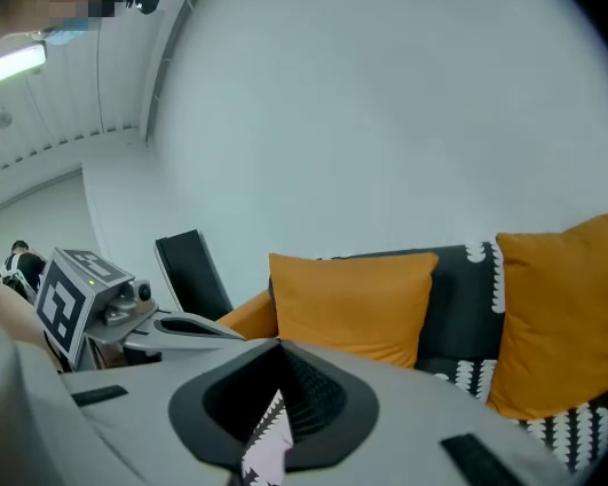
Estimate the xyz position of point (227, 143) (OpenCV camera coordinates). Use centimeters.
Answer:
(-43.5, -59.0, 87.5)

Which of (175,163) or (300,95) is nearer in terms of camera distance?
(300,95)

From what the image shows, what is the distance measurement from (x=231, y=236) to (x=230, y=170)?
16.92 inches

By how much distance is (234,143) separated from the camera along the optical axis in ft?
2.77

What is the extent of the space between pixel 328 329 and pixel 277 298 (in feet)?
0.75

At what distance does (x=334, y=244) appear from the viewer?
26.32 inches

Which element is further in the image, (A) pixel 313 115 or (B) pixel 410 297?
(A) pixel 313 115

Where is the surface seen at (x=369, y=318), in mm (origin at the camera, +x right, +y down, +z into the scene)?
(152, 169, 370)

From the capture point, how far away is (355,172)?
1.750 feet

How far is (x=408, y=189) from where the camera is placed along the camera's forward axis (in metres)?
0.45

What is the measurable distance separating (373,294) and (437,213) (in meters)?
0.29

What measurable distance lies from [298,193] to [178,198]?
1582mm

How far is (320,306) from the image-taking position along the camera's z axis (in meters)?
0.46

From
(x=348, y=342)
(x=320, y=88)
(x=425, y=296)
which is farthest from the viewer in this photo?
(x=320, y=88)

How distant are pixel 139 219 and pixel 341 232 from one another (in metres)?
2.58

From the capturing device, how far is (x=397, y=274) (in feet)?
1.16

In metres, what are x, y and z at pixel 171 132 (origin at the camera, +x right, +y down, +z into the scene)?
(-1.313, -1.158, 1.283)

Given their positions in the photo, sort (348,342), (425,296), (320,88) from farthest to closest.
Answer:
(320,88)
(348,342)
(425,296)

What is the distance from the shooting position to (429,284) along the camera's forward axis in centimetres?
31.0

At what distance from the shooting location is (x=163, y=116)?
4.397 feet

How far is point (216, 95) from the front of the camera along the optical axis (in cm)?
79.3

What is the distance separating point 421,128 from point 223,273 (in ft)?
4.77
